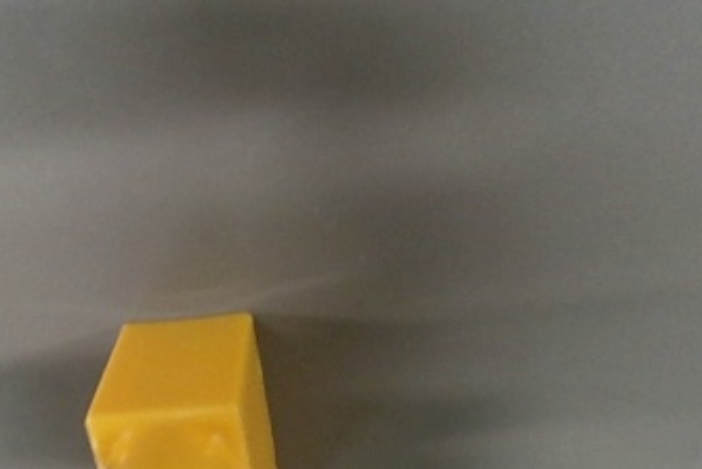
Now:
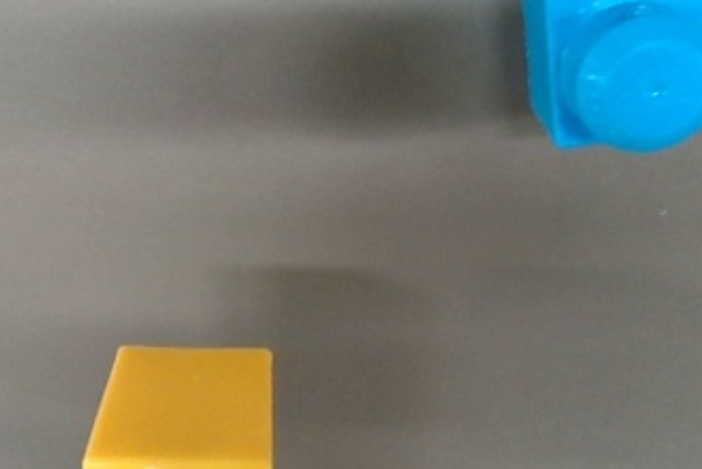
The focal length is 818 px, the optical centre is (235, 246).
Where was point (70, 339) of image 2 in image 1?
[36, 247]
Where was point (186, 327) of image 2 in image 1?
[201, 203]
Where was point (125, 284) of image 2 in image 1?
[107, 152]
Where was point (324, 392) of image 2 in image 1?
[407, 272]
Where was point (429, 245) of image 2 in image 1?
[550, 25]
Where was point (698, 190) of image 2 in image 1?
out of view
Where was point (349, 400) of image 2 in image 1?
[443, 279]
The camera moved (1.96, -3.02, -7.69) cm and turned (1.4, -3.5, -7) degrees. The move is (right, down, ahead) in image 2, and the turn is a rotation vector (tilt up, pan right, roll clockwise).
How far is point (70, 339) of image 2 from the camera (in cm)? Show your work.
Same point in image 1: (36, 247)
Lens distortion: small
Without the rotation = (36, 247) rotated by (-1.4, 3.5, 7) degrees = (88, 246)
Shift in y = 246 - 339 = -93 px
Pixels from centre = 246 - 246 = 0 px
Depth = (focal length × move down - pixels from centre × move ahead) / shift = (818 × (-3.02) - 0 × (-7.69)) / (-93) = (-2470.36 - 0) / (-93) = -2470.36 / (-93) = 26.6 cm
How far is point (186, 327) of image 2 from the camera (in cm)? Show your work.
Same point in image 1: (201, 203)
Lens distortion: small
Without the rotation = (201, 203) rotated by (-1.4, 3.5, 7) degrees = (255, 222)
Shift in y = 222 - 327 = -105 px
Pixels from centre = 222 - 246 = -24 px
Depth = (focal length × move down - pixels from centre × move ahead) / shift = (818 × (-3.02) - (-24) × (-7.69)) / (-105) = (-2470.36 - 184.56) / (-105) = -2654.92 / (-105) = 25.3 cm
